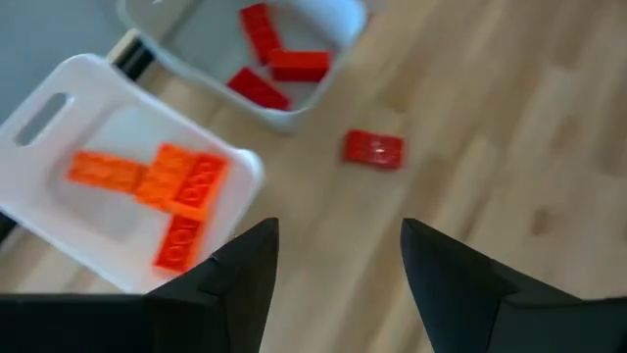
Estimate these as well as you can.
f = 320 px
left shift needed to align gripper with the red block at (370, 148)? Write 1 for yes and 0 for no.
0
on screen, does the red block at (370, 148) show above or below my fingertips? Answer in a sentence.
In the 2D image, the red block at (370, 148) is above the fingertips.
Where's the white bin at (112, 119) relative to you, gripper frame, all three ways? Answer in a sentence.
Go 22.3 cm to the left, 0.3 cm up and 23.2 cm forward.
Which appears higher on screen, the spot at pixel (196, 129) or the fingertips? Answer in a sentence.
The spot at pixel (196, 129) is higher in the photo.
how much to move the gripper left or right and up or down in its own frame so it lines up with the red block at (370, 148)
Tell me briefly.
It's 4.7 cm to the right and 2.9 cm down.
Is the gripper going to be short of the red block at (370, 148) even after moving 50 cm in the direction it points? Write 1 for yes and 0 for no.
0
